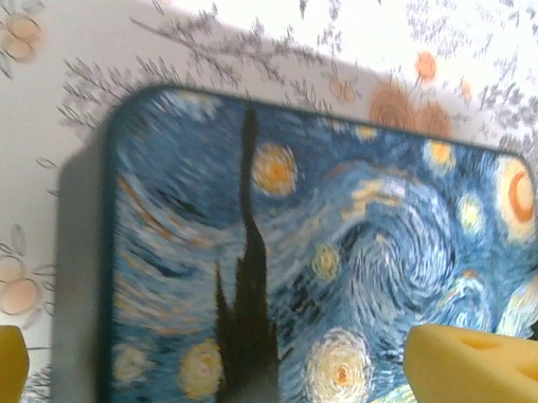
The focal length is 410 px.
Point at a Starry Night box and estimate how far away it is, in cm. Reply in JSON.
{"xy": [255, 251], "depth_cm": 9.4}
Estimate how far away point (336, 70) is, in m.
0.221
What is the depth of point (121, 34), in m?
0.161
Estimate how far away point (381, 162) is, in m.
0.118
